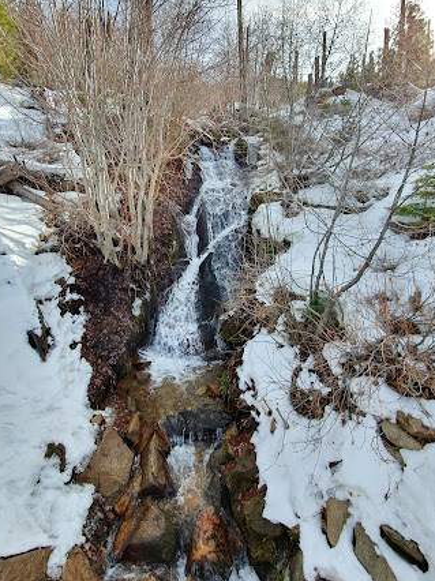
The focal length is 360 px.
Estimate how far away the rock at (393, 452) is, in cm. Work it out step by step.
Edge pixels: (381, 435), (406, 466)
Physical size: about 30.7 cm
Size in pixels = sqrt((406 - 381)^2 + (466 - 435)^2) = 40 px
Distance from the camera = focal length * physical size / size in pixels = 360 * 30.7 / 40 = 276.3 cm
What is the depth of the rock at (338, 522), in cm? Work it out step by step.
Edge pixels: (337, 498), (333, 547)
Physical size: about 37.3 cm
Size in pixels = sqrt((337 - 333)^2 + (547 - 498)^2) = 49 px
Distance from the camera = focal length * physical size / size in pixels = 360 * 37.3 / 49 = 274.0 cm
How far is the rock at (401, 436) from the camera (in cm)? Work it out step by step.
Edge pixels: (381, 421), (417, 450)
Physical size: about 37.0 cm
Size in pixels = sqrt((417 - 381)^2 + (450 - 421)^2) = 46 px
Distance from the camera = focal length * physical size / size in pixels = 360 * 37.0 / 46 = 289.6 cm
